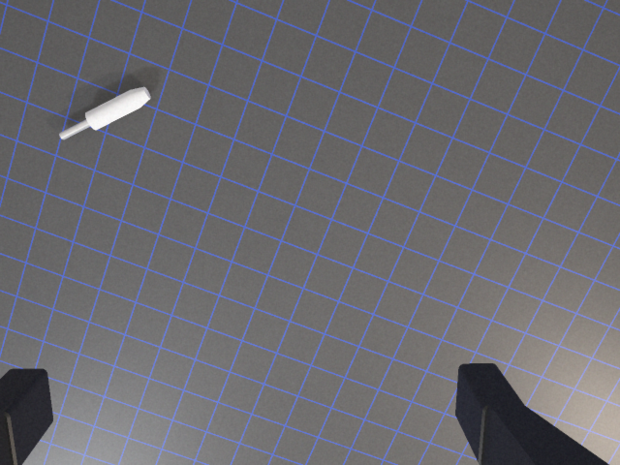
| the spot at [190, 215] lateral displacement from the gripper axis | Left: 46 millimeters. |
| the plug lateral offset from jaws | Left: 82 millimeters. |
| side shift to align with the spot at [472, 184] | Right: 103 millimeters. |
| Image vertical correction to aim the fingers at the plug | Up. |
